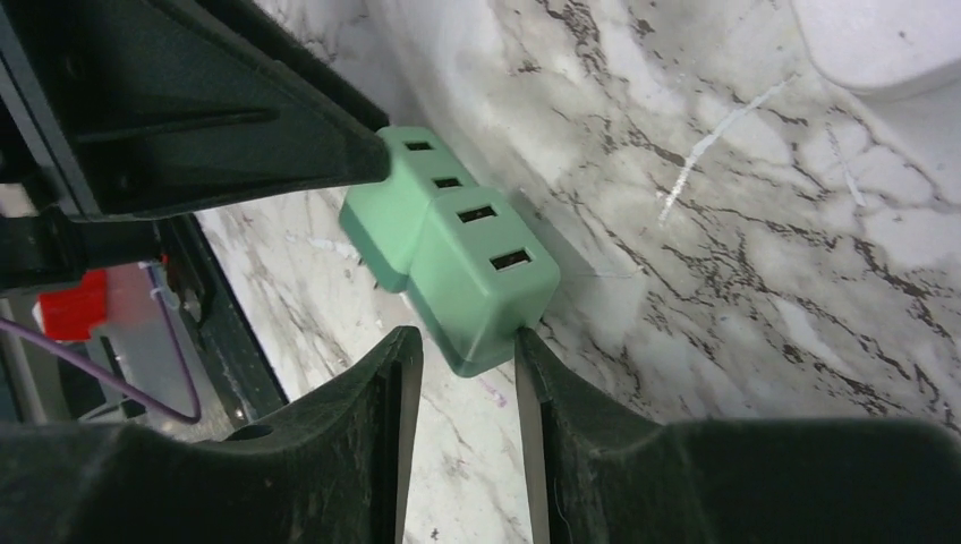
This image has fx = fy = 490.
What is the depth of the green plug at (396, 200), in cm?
17.3
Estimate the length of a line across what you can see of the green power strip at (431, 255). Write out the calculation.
True size: about 4.9 cm
Edges: (391, 290), (502, 196)
Size in pixels = sqrt((502 - 391)^2 + (290 - 196)^2) = 145 px
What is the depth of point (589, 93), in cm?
13.4
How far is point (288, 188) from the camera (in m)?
0.15
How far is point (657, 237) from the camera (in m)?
0.13
